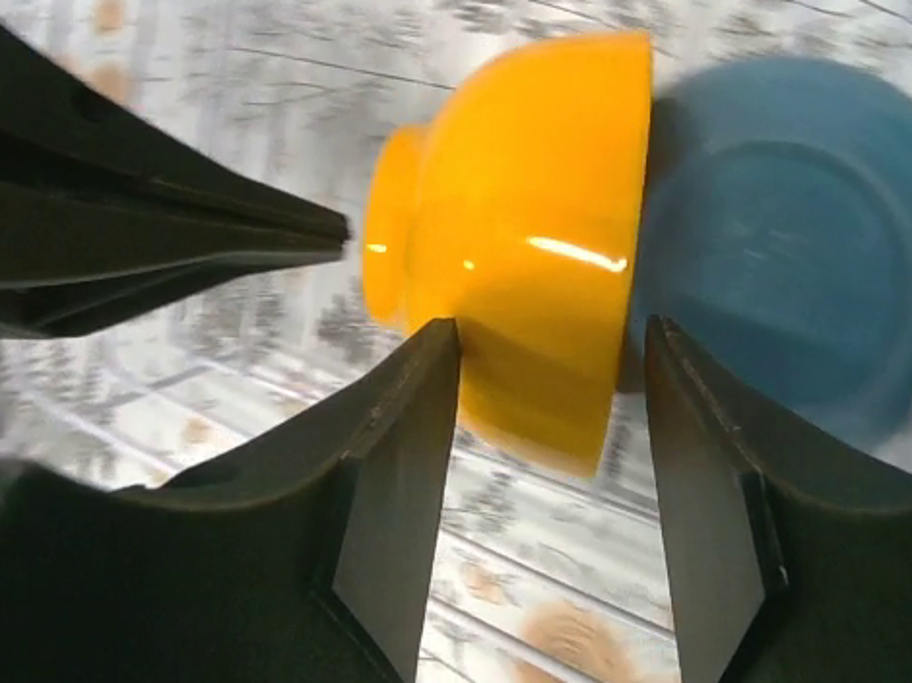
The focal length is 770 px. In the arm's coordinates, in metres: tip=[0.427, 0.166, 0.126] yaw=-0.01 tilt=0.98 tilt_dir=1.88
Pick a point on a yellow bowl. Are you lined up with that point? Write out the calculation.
Yellow bowl: pixel (503, 204)
Spot straight below the gripper: (550, 335)
Offset right in the image ≈ -0.007 m
Offset up in the image ≈ 0.025 m
Image right, in the arm's axes = (cos(yaw), sin(yaw)) = (cos(-0.01), sin(-0.01)) = (1.000, -0.010)
Image up, in the arm's axes = (-sin(yaw), cos(yaw)) = (0.010, 1.000)
Move = offset right * image right + offset up * image up = -0.007 * (1.000, -0.010) + 0.025 * (0.010, 1.000) = (-0.007, 0.025) m
New position = tip + move = (0.427, 0.166) + (-0.007, 0.025) = (0.420, 0.191) m
Distance to move = sqrt((-0.007)^2 + 0.025^2) = 0.026 m
Lined up (within 0.02 m)? 0.026 >= 0.02, so no
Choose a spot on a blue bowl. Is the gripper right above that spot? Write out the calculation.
Blue bowl: pixel (804, 198)
Spot straight below the gripper: (550, 335)
Offset right in the image ≈ 0.039 m
Offset up in the image ≈ 0.031 m
Image right, in the arm's axes = (cos(yaw), sin(yaw)) = (cos(-0.01), sin(-0.01)) = (1.000, -0.010)
Image up, in the arm's axes = (-sin(yaw), cos(yaw)) = (0.010, 1.000)
Move = offset right * image right + offset up * image up = 0.039 * (1.000, -0.010) + 0.031 * (0.010, 1.000) = (0.039, 0.031) m
New position = tip + move = (0.427, 0.166) + (0.039, 0.031) = (0.466, 0.197) m
Distance to move = sqrt(0.039^2 + 0.031^2) = 0.050 m
Lined up (within 0.02 m)? 0.050 >= 0.02, so no
